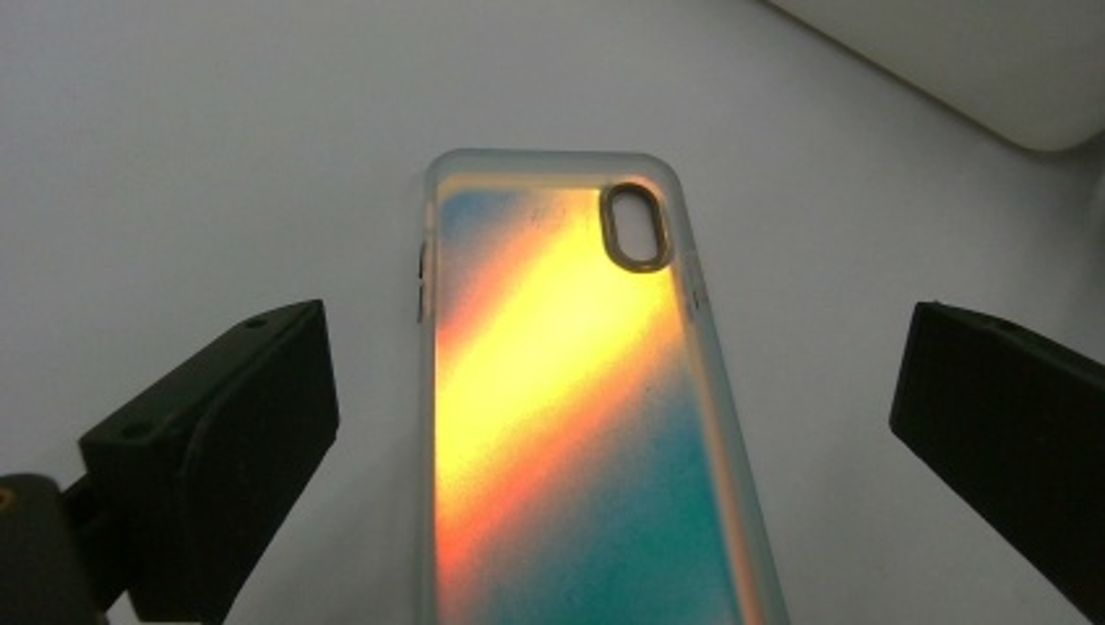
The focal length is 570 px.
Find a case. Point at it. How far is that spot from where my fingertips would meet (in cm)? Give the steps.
Where the fingertips would meet: at (603, 322), depth ≈ 11.2 cm
Case: at (574, 402), depth ≈ 13.9 cm
Forward = object depth − fingertip depth = 13.9 − 11.2 = 2.7 cm
Right of the fingertips ≈ -0.4 cm
Down from the fingertips ≈ 2.0 cm
Total distance = √(forward² + right² + down²) = √(2.7² + (-0.4)² + 2.0²) = 3.4 cm
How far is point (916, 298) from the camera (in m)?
0.172
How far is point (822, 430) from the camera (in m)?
0.145
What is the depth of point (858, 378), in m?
0.155
